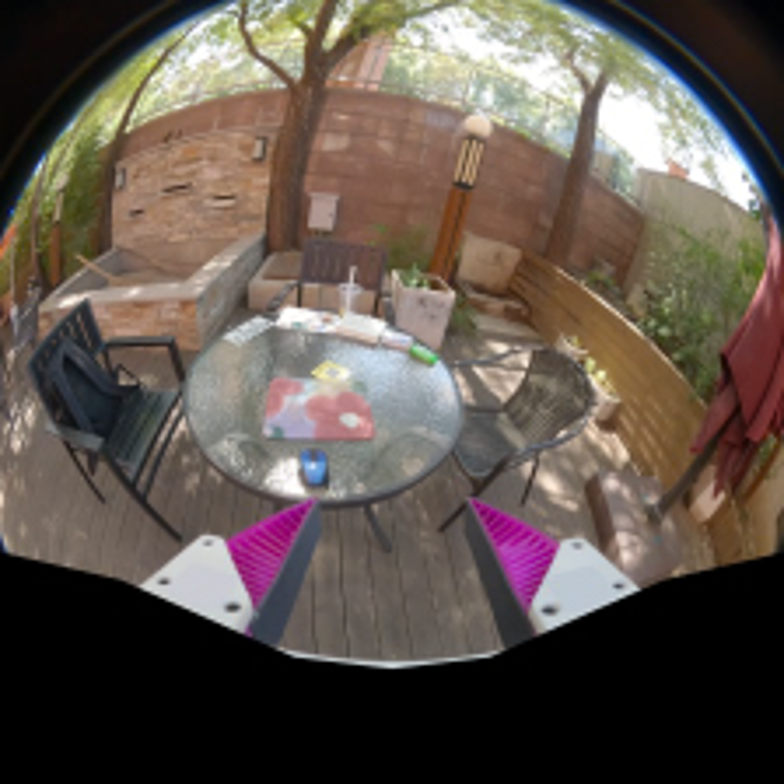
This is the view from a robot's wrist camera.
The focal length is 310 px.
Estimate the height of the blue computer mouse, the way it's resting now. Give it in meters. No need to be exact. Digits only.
0.04

